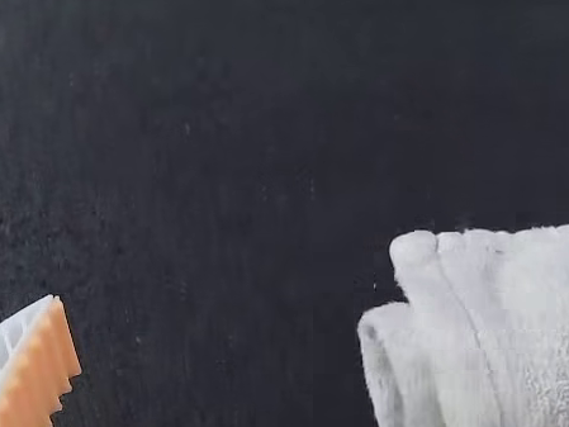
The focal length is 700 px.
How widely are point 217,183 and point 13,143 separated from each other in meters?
0.08

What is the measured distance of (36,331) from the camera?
0.375 feet

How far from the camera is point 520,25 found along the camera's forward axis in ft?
0.86

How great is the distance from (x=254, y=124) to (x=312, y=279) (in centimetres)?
6.0

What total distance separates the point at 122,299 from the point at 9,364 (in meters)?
0.10

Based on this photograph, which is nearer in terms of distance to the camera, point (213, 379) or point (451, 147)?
point (213, 379)

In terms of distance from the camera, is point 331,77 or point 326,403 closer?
point 326,403

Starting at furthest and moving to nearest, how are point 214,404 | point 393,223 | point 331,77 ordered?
point 331,77
point 393,223
point 214,404

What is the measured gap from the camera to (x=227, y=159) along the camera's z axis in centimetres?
23.1

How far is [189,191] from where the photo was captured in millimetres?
226

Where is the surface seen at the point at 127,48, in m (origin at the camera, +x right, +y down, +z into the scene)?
(-0.061, -0.062, 0.255)

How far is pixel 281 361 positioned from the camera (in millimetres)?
200

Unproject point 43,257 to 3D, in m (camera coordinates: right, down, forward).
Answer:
(-0.079, 0.015, 0.214)

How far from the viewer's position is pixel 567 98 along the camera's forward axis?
0.805 ft

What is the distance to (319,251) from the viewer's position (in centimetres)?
21.6

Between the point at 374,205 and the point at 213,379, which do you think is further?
the point at 374,205

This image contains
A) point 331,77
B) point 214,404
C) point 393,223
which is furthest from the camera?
point 331,77

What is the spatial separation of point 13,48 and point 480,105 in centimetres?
18.5

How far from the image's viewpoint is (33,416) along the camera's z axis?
10.7cm

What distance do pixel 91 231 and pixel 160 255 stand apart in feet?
0.08

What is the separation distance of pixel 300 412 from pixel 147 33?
0.15 meters

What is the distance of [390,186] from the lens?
22.6cm

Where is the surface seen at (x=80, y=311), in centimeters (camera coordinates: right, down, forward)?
(-6.4, 3.0, 20.6)
